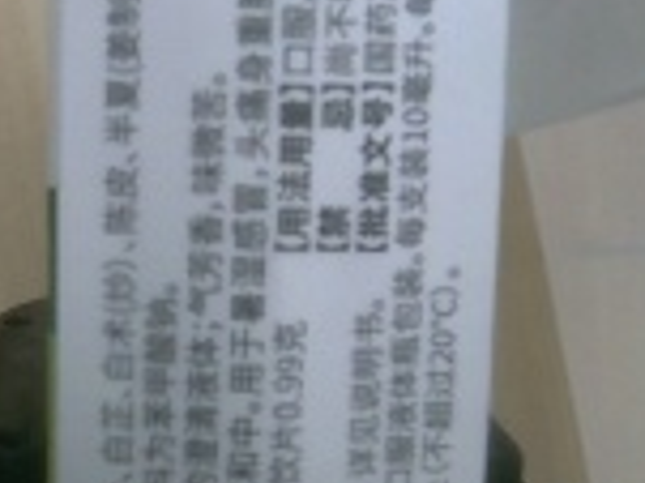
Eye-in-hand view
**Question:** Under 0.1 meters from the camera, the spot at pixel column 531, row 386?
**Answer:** No

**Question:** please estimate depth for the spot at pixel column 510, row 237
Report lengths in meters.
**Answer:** 0.233 meters

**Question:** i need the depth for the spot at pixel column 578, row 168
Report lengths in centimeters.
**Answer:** 23.8 centimeters

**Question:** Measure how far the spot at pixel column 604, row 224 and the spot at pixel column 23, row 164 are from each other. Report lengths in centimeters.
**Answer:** 13.7 centimeters

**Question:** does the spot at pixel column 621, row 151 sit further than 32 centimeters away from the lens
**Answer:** No

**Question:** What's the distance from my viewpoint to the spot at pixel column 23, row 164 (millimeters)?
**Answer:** 201 millimeters

